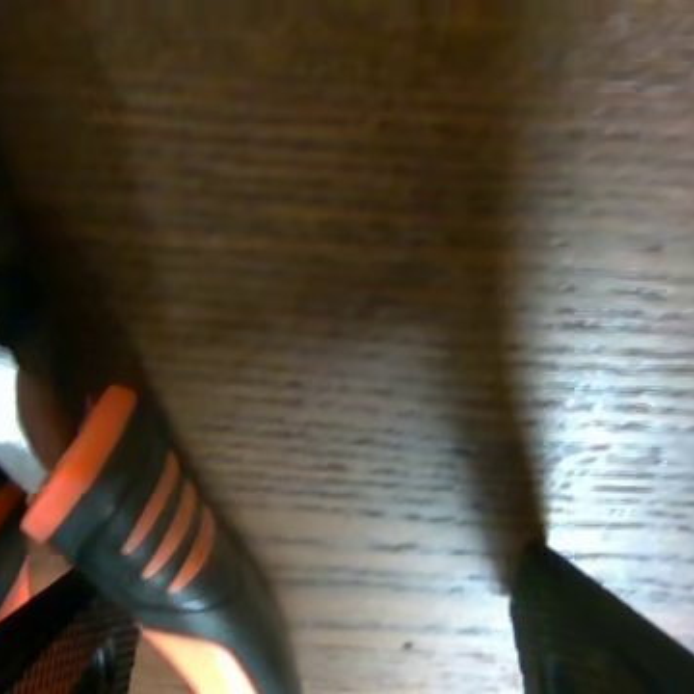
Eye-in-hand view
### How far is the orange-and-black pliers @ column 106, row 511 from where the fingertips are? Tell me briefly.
About 0.038 m straight-line.

